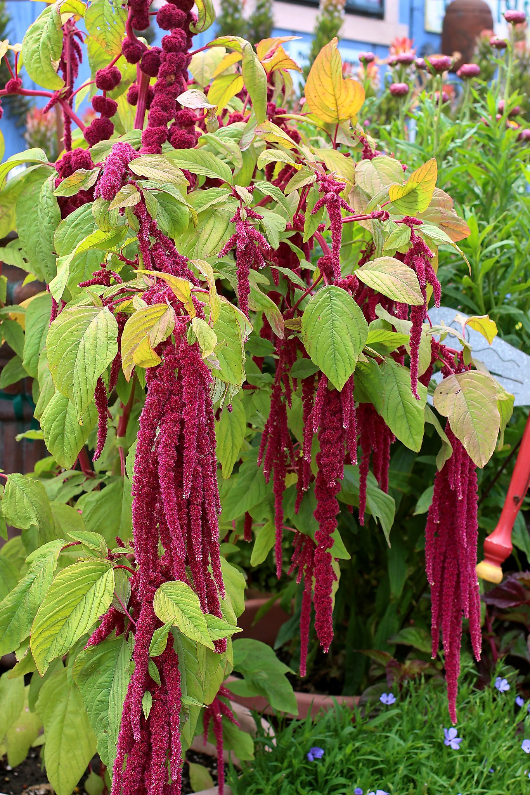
The distance between the camera and the drooping magenta flower tassel at (454, 560) comes out to 43.7 inches.
The vector from the green leaf at (103, 691) to the yellow leaf at (332, 87) has a length of 24.8 inches.
Looking through the camera, pixel (155, 321) is about 32.9 inches away.
